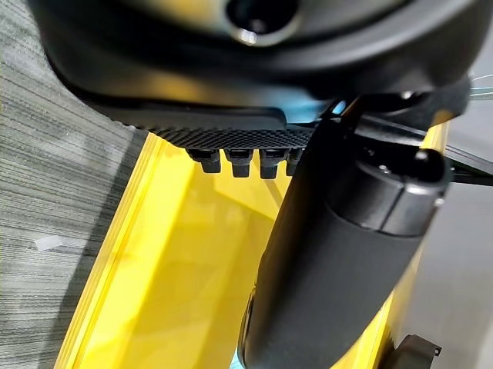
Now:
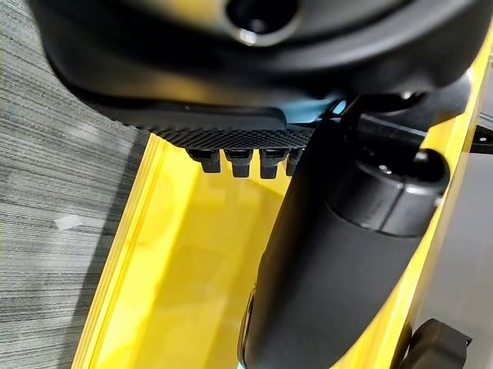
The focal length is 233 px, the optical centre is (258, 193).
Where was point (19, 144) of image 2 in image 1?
[4, 164]
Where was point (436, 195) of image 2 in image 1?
on the gripper
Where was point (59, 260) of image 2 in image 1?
[36, 283]
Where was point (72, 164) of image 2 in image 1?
[57, 185]
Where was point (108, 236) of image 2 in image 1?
[89, 257]
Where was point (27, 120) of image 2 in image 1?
[13, 141]
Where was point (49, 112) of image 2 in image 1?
[37, 134]
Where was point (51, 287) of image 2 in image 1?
[26, 311]
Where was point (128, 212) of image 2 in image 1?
[111, 234]
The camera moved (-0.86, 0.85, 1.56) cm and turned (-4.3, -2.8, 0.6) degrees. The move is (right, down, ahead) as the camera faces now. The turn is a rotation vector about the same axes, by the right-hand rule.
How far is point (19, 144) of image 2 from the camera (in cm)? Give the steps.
In image 1: (4, 164)
Lens distortion: small
With the camera's turn undone = (4, 164) rotated by (4.3, 2.8, -0.6) degrees = (25, 150)
Shift in x = 25 - 19 = 6 px, too small to triangulate
Depth ≈ 38.3 cm
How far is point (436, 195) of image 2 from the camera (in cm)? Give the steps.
In image 1: it moves with the camera, so can't triangulate
Depth ≈ 4.9 cm
